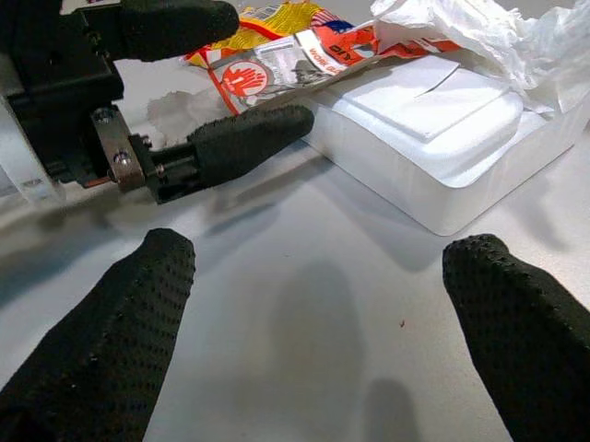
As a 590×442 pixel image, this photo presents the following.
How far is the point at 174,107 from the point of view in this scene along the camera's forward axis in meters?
0.206

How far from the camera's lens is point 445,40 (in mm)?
189

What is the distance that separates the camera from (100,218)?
19.6 cm

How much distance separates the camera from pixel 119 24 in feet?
0.547

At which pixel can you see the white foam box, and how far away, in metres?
[442,128], 0.154 metres

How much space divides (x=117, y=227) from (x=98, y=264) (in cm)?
2.3

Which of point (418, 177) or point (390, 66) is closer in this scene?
point (418, 177)

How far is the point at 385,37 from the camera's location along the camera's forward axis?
0.642 ft

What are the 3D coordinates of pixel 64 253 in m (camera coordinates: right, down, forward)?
(-0.111, 0.018, 0.180)

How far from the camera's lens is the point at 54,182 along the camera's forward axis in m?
0.138

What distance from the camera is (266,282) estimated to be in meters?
0.148

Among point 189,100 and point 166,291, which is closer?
point 166,291

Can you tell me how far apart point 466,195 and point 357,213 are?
4.5 centimetres

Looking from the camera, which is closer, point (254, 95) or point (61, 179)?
point (61, 179)

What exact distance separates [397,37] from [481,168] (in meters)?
0.088

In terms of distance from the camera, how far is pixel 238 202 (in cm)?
18.5

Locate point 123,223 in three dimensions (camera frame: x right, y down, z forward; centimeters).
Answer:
(-8.6, 0.3, 18.9)

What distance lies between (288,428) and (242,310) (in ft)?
0.146
